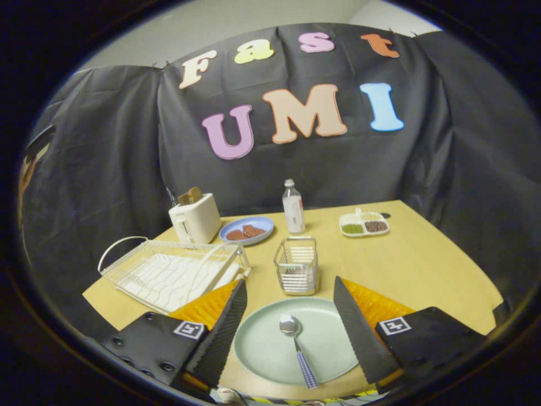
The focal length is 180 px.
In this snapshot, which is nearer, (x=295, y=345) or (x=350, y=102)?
(x=295, y=345)

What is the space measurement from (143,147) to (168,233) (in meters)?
0.685

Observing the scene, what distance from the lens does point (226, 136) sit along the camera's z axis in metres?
0.915

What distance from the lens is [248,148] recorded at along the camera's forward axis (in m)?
0.905

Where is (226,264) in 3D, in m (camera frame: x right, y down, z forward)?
(-0.098, 0.150, 0.374)

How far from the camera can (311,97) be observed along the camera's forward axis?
0.736 metres

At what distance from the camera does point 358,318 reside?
72 millimetres

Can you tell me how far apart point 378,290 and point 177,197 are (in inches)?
48.21

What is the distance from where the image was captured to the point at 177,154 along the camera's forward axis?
3.382 feet

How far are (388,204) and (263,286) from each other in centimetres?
64.8

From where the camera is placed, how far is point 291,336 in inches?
9.18

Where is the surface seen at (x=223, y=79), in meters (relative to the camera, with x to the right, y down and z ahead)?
(-0.296, -0.815, 0.803)

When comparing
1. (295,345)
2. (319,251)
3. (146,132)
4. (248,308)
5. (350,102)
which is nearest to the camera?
(295,345)

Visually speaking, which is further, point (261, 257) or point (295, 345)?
point (261, 257)

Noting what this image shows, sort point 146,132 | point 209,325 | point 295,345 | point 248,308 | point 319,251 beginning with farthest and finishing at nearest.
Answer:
point 146,132
point 319,251
point 248,308
point 295,345
point 209,325

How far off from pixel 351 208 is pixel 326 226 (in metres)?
0.188

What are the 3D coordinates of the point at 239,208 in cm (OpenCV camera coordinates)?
(-17.4, 3.7, 103.2)

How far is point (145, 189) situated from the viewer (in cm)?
99.2

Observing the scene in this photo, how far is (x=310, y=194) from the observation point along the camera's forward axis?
35.28 inches

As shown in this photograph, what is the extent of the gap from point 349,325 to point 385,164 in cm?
86.4

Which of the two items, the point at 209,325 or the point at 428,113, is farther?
the point at 428,113

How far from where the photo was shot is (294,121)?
2.629ft

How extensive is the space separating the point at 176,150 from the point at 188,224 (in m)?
0.699
